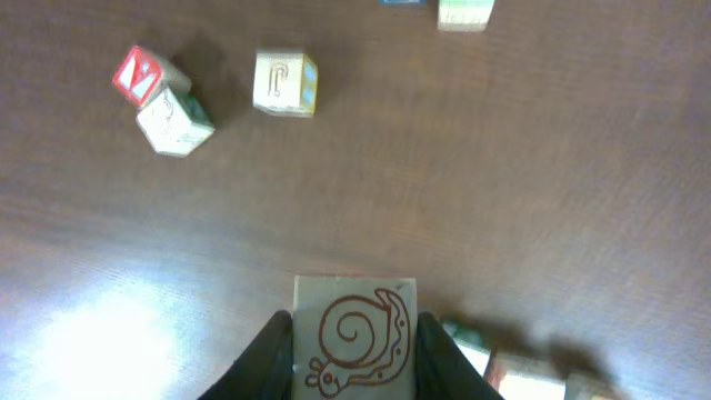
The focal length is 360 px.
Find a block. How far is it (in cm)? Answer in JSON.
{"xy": [147, 72], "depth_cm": 24.5}
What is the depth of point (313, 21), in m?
0.26
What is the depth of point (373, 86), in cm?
25.0
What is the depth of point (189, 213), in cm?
27.0
